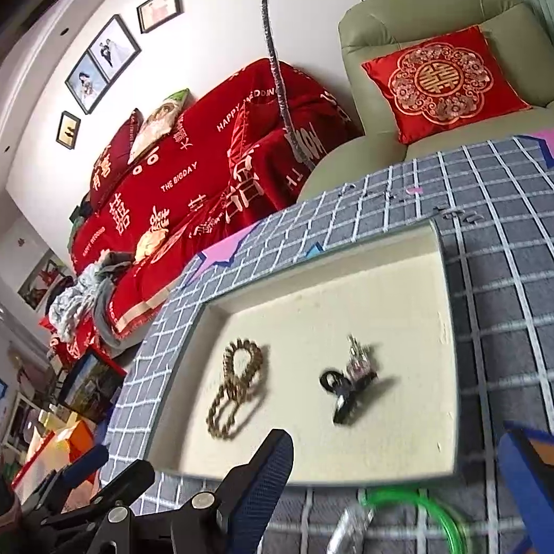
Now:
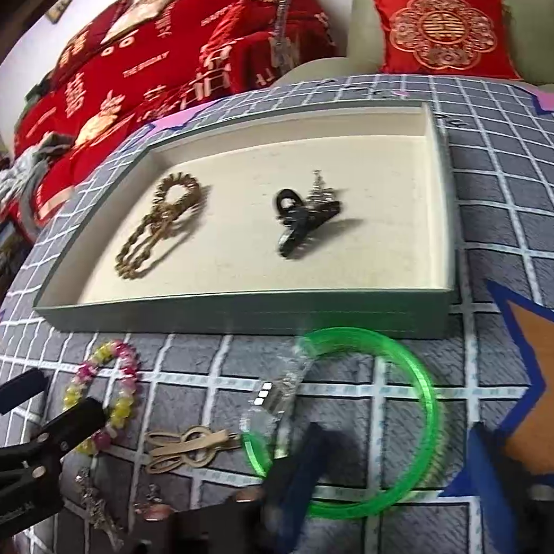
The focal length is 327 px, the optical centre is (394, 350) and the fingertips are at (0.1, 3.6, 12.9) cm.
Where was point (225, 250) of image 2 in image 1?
[292, 416]
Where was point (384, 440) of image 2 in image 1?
out of view
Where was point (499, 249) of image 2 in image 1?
[518, 383]
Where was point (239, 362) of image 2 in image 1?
[320, 514]
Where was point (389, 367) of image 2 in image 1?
[428, 514]
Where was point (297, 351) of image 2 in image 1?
[360, 509]
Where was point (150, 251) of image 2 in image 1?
[234, 418]
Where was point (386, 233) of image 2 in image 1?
[416, 391]
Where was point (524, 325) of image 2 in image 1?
[541, 454]
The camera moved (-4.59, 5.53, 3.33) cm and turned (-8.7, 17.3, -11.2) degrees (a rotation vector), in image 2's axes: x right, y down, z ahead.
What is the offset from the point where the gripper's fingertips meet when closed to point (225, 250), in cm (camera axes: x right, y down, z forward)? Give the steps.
Same point in image 1: (292, 416)
Lens distortion: too large to triangulate
Estimated depth: about 17.1 cm
Right of the camera: about -10.2 cm
Down from the camera: about -6.0 cm
Offset = (right, down, depth) - fingertips = (-10.2, -6.0, 17.1) - (0.1, 3.6, 12.9) = (-10.3, -9.6, 4.2) cm
Is that point where the fingertips would close? no
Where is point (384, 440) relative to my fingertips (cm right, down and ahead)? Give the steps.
Same point in image 1: out of view, so can't triangulate
Estimated depth: about 12.5 cm
Right of the camera = (x - centre x) * depth / focal length = (384 - 394) * 12.5 / 327 = -0.4 cm
Down from the camera = (y - centre y) * depth / focal length = (440 - 350) * 12.5 / 327 = 3.4 cm
Offset = (right, down, depth) - fingertips = (-0.4, 3.4, 12.5) - (0.1, 3.6, 12.9) = (-0.5, -0.2, -0.4) cm
Is that point where the fingertips would close? yes
